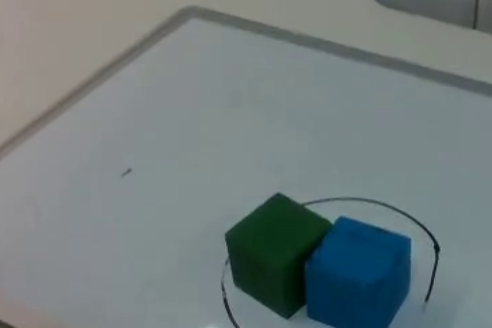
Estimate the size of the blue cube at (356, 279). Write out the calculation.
Real size ~ 6.8 cm
Edge pixels: (338, 327), (376, 227)
Apparent size = sqrt((376 - 338)**2 + (327 - 227)**2) = 107 px
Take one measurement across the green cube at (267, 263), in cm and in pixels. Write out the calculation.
Real size ~ 6.8 cm
Edge pixels: (250, 295), (300, 206)
Apparent size = sqrt((300 - 250)**2 + (295 - 206)**2) = 102 px
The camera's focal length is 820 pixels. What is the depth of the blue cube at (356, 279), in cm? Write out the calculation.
Distance = focal length * real size / apparent size = 820 * 6.8 / 107 = 52.1 cm
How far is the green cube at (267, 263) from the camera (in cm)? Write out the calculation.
Distance = focal length * real size / apparent size = 820 * 6.8 / 102 = 54.7 cm
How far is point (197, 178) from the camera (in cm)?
64.9
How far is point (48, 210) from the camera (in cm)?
62.8
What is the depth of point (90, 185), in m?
0.648
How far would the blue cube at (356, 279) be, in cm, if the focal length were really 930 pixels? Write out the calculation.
Distance = focal length * real size / apparent size = 930 * 6.8 / 107 = 59.1 cm
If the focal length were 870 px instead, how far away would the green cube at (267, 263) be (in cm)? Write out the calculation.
Distance = focal length * real size / apparent size = 870 * 6.8 / 102 = 58.0 cm
